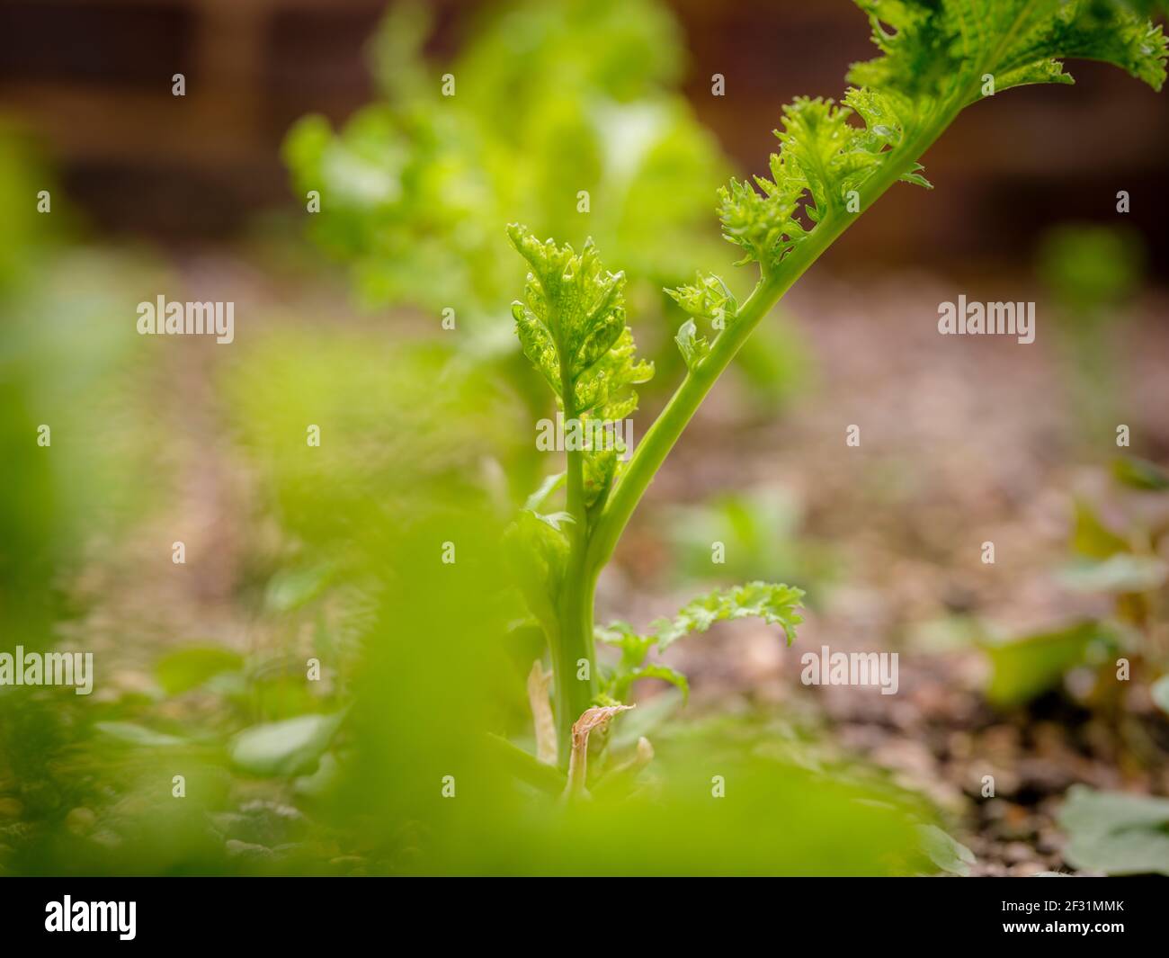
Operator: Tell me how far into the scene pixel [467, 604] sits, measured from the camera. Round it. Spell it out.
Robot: twenty-five centimetres
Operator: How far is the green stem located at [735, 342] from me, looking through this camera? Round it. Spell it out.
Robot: thirty-six centimetres
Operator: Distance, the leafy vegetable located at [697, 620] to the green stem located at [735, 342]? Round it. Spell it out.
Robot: seven centimetres
